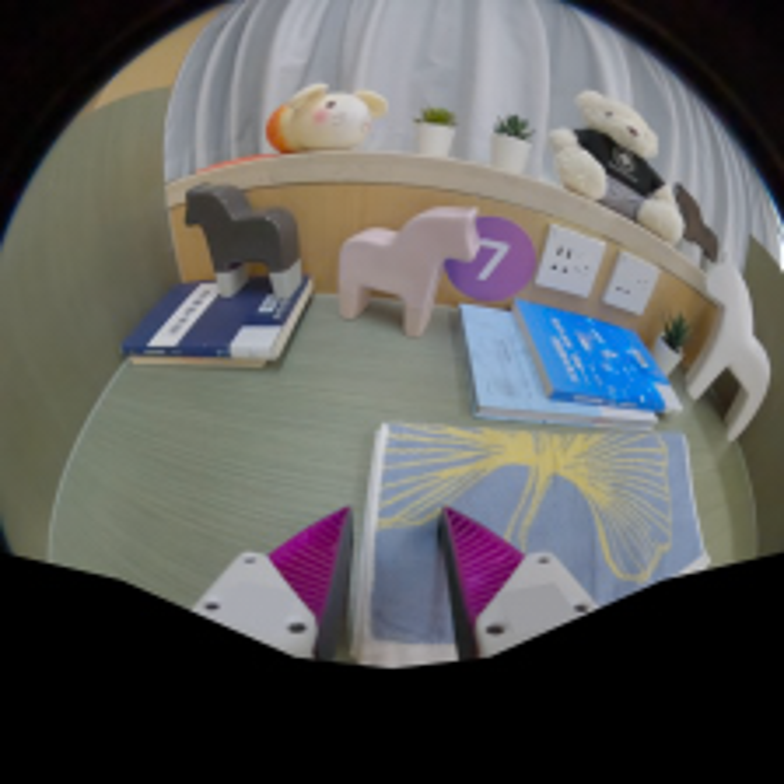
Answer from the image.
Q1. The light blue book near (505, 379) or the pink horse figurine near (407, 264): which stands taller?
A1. the pink horse figurine

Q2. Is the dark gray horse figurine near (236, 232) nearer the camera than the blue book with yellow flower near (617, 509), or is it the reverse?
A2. the blue book with yellow flower

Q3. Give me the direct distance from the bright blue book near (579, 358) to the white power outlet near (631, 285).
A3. roughly 7.0 inches

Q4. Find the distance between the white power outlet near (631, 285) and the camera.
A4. roughly 12.5 inches

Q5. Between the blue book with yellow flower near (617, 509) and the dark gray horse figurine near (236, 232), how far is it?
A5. roughly 17.9 inches

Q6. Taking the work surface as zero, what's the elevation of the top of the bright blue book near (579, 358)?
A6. roughly 1.2 inches

